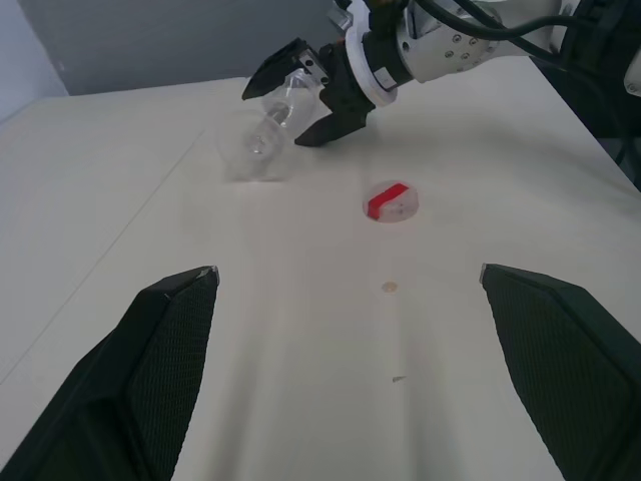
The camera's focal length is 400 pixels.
Q: Guess how far pixel column 373, row 198 is from the lens. Tell me briefly.
A: Pixel column 373, row 198 sits 0.318 metres from the camera.
Q: Depth of pixel column 395, row 331 from the viewer? Use a full sentence.
A: Looking through the camera, pixel column 395, row 331 is about 0.236 metres away.
Q: Which is farther out, pixel column 356, row 429 or pixel column 300, row 186? Use a full sentence.
A: Of the pair pixel column 356, row 429 and pixel column 300, row 186, the one farther out is pixel column 300, row 186.
